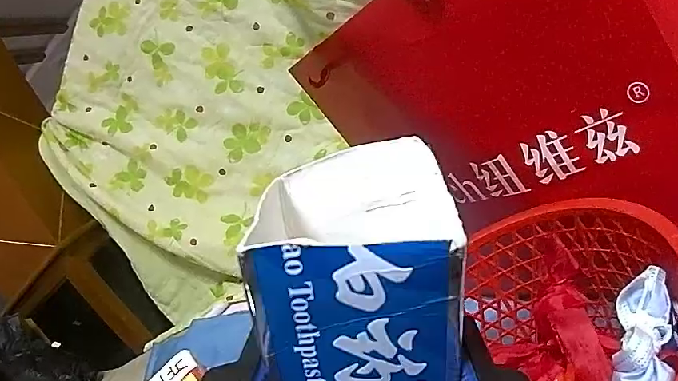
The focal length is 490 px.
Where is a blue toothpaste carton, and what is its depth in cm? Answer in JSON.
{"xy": [349, 253], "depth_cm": 8.2}
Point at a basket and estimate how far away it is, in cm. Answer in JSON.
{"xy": [616, 239], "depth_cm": 29.3}
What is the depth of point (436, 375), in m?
0.09
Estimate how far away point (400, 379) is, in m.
0.09
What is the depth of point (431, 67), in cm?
33.3
